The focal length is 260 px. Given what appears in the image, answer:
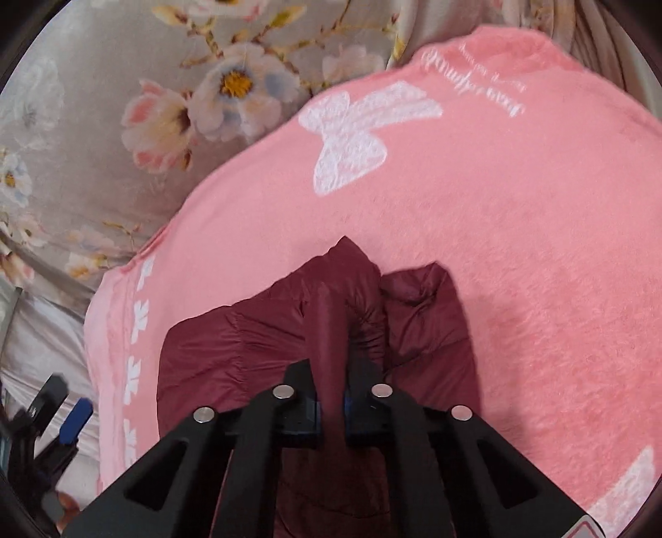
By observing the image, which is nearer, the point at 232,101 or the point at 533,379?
the point at 533,379

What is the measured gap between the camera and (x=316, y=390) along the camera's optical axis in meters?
0.084

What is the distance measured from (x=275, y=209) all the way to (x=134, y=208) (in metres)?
0.441

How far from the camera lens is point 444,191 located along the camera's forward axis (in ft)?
0.713

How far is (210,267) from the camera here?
382mm

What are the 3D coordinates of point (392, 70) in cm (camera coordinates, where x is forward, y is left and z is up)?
(38.0, -12.1, 41.9)

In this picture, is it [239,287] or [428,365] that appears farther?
[239,287]

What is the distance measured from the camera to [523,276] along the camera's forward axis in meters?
0.147

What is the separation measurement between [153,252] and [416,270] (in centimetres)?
69.0

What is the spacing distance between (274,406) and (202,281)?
369 millimetres

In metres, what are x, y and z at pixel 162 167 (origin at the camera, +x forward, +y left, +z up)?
(0.428, 0.368, 0.240)

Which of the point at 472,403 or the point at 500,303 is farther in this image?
the point at 500,303

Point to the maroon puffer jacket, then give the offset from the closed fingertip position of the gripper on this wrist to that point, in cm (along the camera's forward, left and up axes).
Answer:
(264, 348), offset (4.3, 4.9, -1.3)

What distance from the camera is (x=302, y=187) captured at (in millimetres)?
338

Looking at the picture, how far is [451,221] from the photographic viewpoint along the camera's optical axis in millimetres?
200

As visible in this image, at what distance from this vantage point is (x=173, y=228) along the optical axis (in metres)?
0.539

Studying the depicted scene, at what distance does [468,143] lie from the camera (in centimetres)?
22.5

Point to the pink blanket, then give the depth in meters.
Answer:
[517,232], 0.162 meters

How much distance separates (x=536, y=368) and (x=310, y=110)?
20.85 inches
